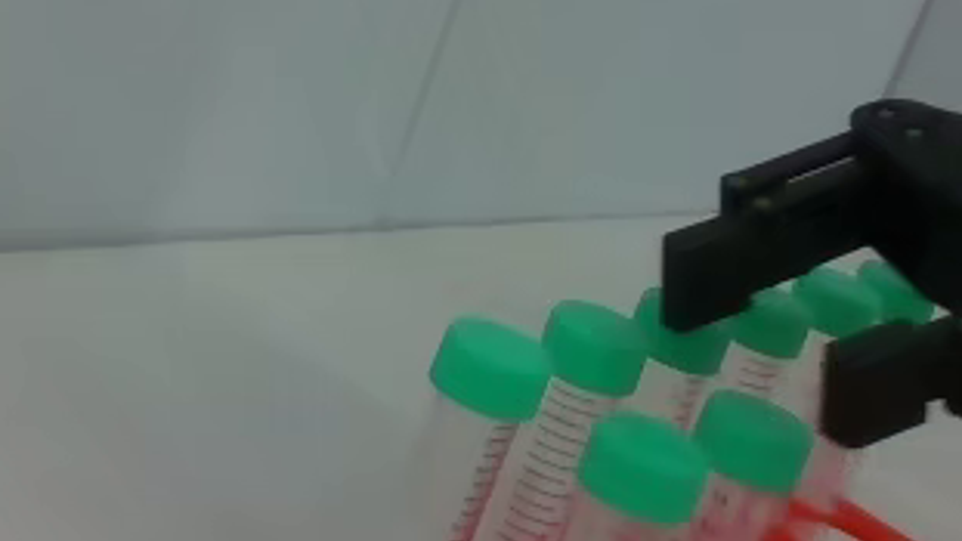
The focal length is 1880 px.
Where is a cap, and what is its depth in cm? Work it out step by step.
Position in the image: (641, 468)
Endpoints: (588, 449), (703, 487)
Span in the image = √((703 - 588)² + (487 - 449)²) = 121 px
Actual span ≈ 2.0 cm
Distance = focal length × actual span / span in the image = 1880 × 2.0 / 121 = 31.1 cm
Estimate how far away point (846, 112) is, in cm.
100.3
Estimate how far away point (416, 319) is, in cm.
68.6
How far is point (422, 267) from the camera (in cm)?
74.1
